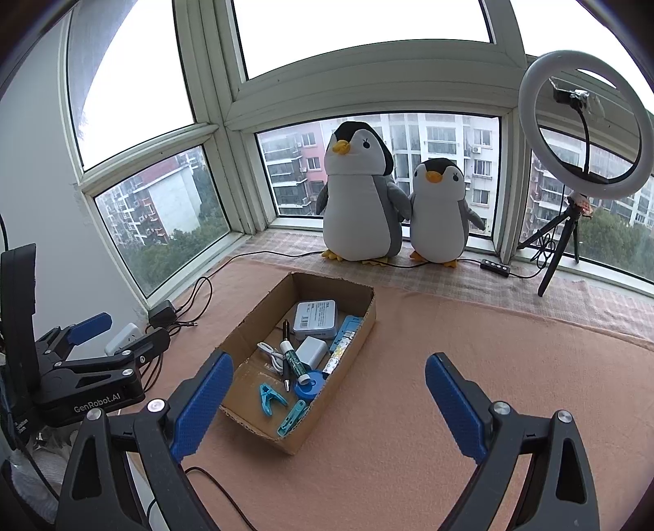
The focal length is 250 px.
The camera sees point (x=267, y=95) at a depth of 0.467 metres.
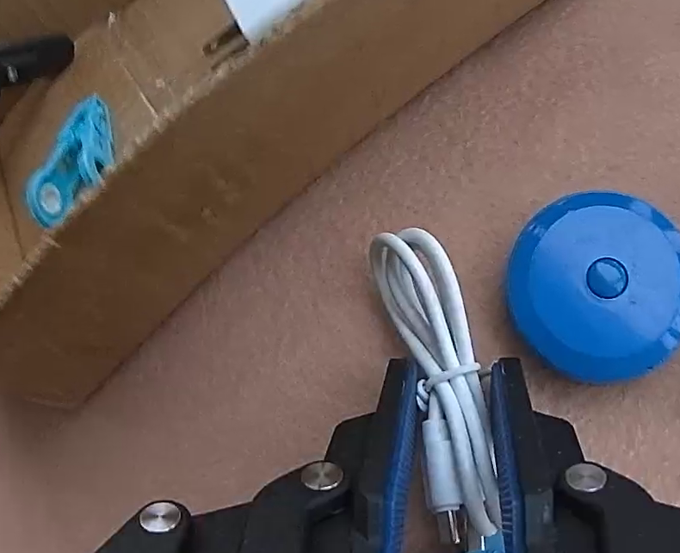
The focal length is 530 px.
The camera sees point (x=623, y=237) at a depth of 0.118 metres.
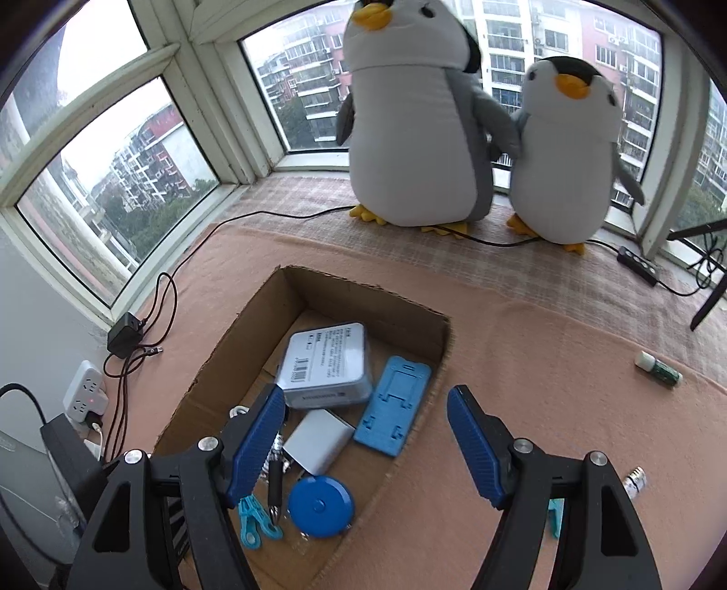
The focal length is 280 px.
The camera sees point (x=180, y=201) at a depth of 0.449 metres.
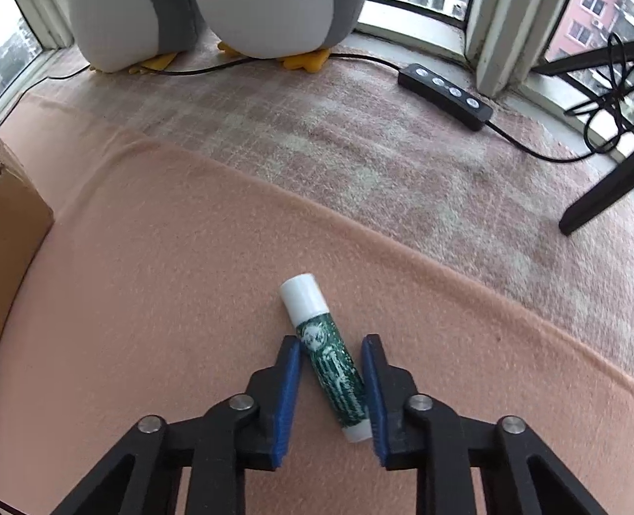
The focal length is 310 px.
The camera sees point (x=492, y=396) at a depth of 0.112 metres.
